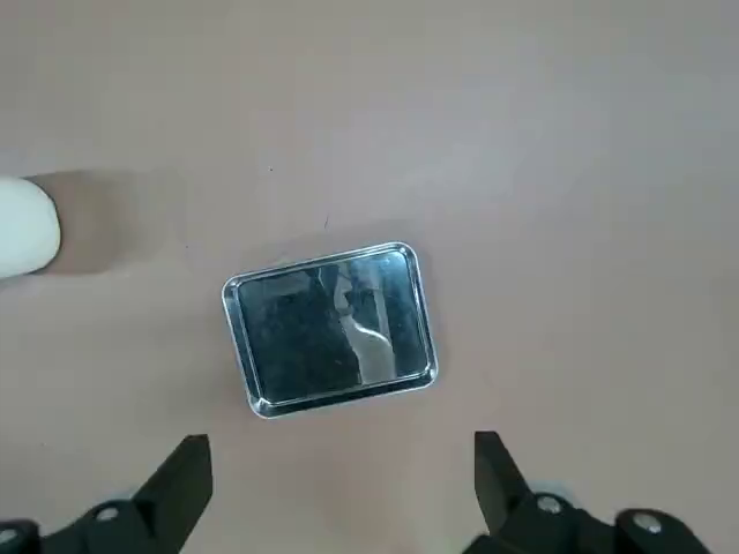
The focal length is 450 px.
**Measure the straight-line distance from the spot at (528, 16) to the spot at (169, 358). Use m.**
Roughly 0.666m in a straight line.

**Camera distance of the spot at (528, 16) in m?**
The camera is 0.573m from the spot at (528, 16).

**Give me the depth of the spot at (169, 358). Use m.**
0.626m, roughly.

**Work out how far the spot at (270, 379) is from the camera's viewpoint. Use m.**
Looks like 0.621m.

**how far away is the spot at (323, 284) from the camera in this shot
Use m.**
It's roughly 0.604m from the lens.

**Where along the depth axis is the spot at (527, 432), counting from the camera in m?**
Roughly 0.637m from the viewpoint.

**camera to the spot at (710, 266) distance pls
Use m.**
Close to 0.609m.

